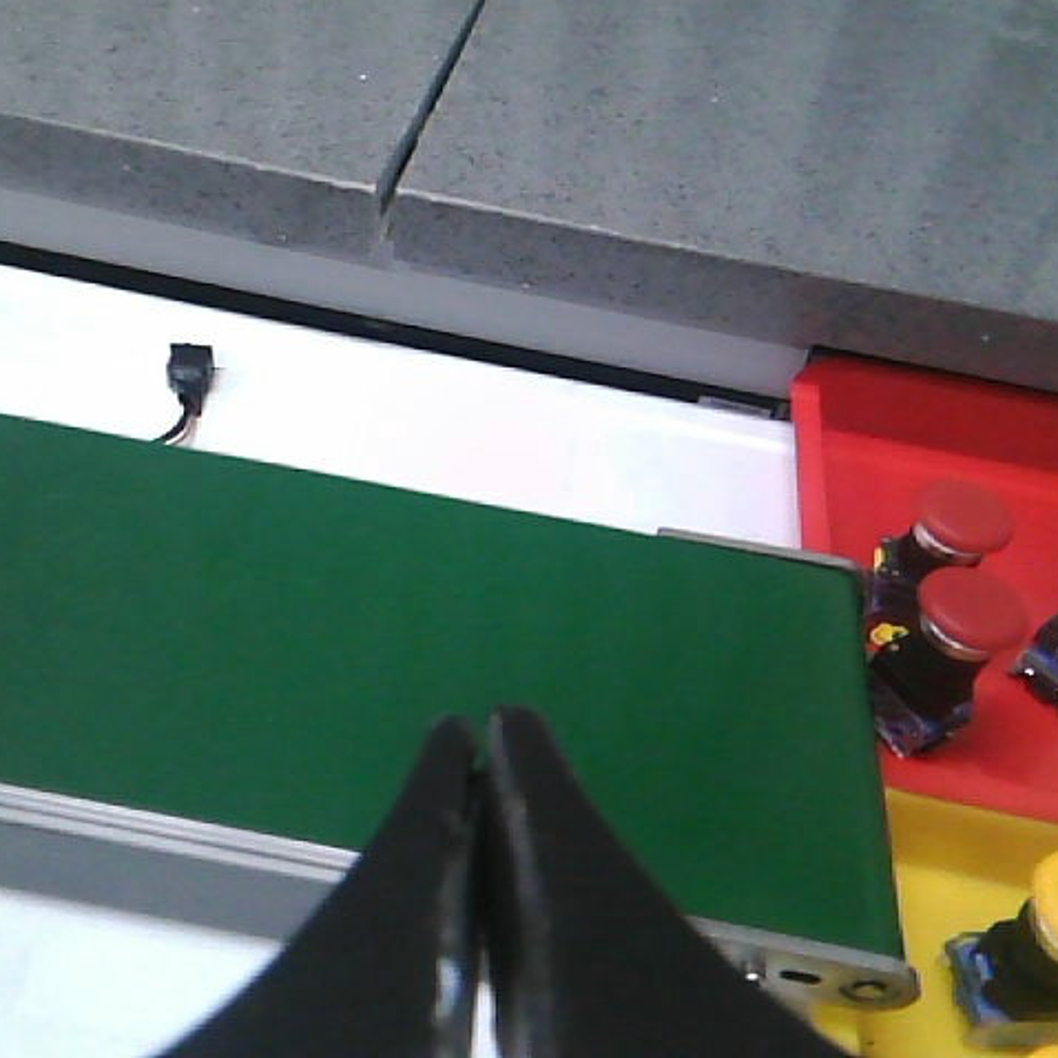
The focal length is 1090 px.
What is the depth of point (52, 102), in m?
0.53
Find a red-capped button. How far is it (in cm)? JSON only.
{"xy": [974, 609], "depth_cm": 39.1}
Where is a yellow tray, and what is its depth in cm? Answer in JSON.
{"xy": [963, 859], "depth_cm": 39.8}
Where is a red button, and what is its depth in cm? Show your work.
Pixel: (959, 510)
Opposite edges: (919, 515), (1008, 515)
Apparent size = 1008 - 919 = 89 px
True size: about 3.5 cm
Depth = focal length * true size / apparent size = 1090 * 3.5 / 89 = 42.9 cm
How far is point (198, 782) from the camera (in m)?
0.32
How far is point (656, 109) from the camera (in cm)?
61.0
